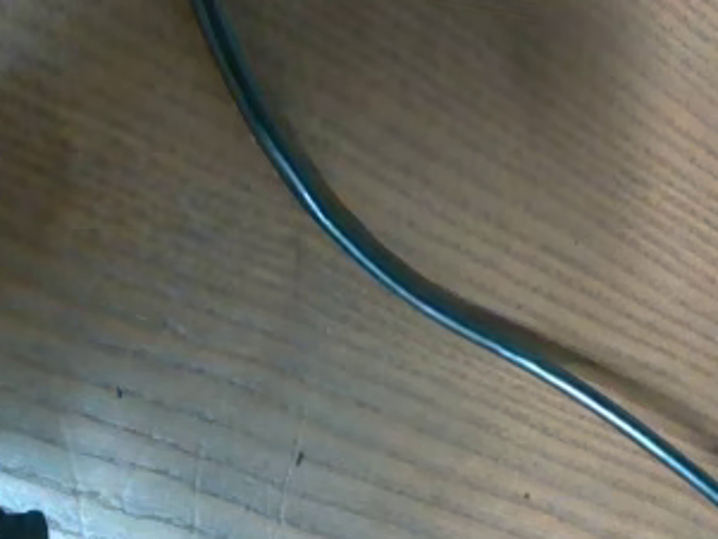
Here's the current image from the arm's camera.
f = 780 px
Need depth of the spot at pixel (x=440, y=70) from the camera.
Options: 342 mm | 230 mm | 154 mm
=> 154 mm
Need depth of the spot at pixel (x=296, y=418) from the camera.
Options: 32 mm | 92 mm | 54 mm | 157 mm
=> 157 mm
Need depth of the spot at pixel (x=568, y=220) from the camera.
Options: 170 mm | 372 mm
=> 170 mm
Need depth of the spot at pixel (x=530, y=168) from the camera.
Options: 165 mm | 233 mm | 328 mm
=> 165 mm
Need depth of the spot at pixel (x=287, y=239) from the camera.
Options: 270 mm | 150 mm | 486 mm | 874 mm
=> 150 mm
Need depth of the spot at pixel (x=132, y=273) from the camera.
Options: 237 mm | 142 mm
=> 142 mm
